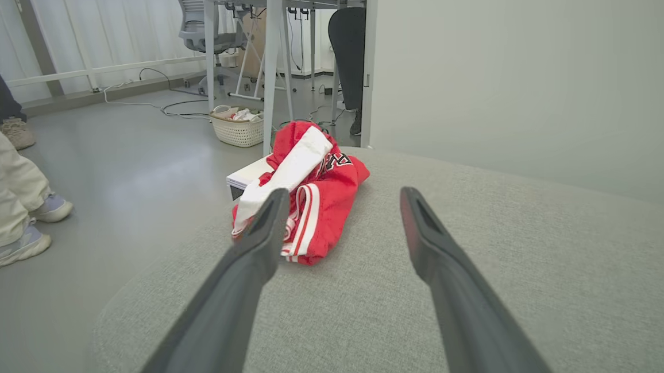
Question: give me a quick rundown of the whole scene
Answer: A crumpled red and white garment lies on a light grey textured surface in front of two dark gripper fingers, next to a white boxy object. Behind it is an office-like room with a grey floor, desk legs, a rolling chair, cables and a pale basket. Someone's legs and shoes show at the left edge, and a plain pale panel fills the right side.

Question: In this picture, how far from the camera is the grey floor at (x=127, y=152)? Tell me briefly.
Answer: Close to 4.9 feet.

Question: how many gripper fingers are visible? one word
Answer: Two

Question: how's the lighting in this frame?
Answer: bright and fairly even

